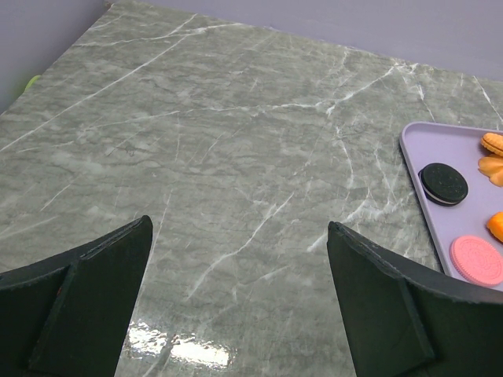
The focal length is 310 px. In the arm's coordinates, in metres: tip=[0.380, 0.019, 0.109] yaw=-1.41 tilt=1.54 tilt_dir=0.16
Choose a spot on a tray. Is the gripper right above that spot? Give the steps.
Tray: pixel (427, 143)
Spot straight below the gripper: (225, 294)
Offset right in the picture ≈ 0.213 m
Offset up in the picture ≈ 0.177 m
Picture right, in the arm's axes = (cos(yaw), sin(yaw)) = (cos(-1.41), sin(-1.41)) = (0.160, -0.987)
Picture up, in the arm's axes = (-sin(yaw), cos(yaw)) = (0.987, 0.160)
Move = offset right × picture right + offset up × picture up = 0.213 × (0.160, -0.987) + 0.177 × (0.987, 0.160) = (0.209, -0.182) m
New position = tip + move = (0.380, 0.019) + (0.209, -0.182) = (0.589, -0.163) m
Distance to move = √(0.209² + (-0.182)²) = 0.277 m
Lined up (within 0.02 m)? 0.277 ≥ 0.02, so no
